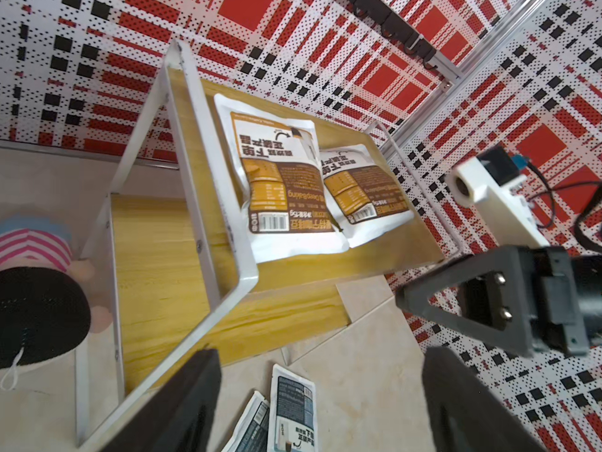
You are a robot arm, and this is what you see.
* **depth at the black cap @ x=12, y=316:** 29.0cm
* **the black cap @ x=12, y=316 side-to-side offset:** 28.7cm to the left
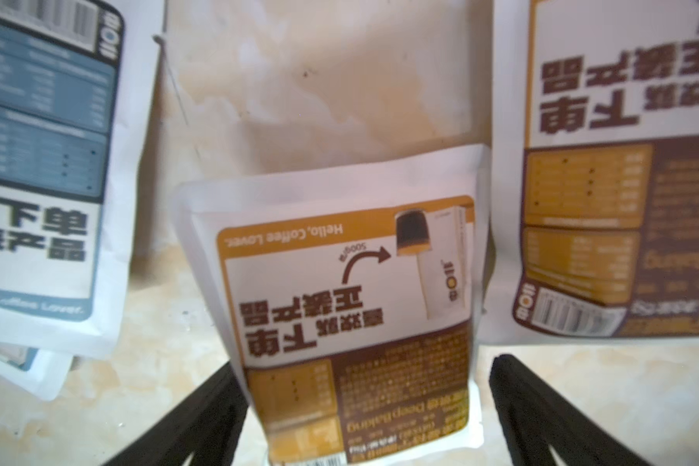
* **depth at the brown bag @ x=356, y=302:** 7.6cm
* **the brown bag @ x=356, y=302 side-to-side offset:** 0.4cm to the left
